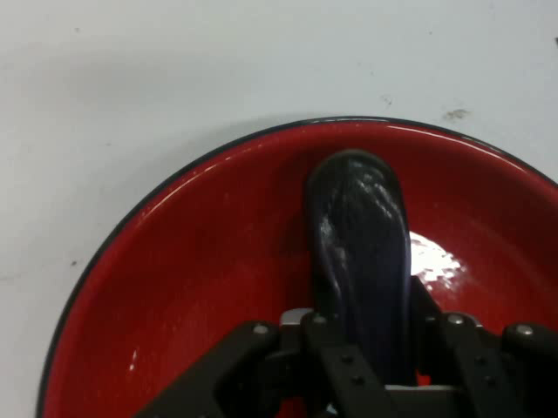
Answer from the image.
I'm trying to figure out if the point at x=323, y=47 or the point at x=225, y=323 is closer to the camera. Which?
The point at x=225, y=323 is nearer.
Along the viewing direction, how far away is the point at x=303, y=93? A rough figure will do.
28 centimeters.
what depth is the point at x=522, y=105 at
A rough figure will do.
27 centimeters, roughly.
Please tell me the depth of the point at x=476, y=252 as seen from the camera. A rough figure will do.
I'd say 25 centimeters.
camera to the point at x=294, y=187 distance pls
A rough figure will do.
Roughly 24 centimeters.
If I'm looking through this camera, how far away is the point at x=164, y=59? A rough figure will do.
About 28 centimeters.
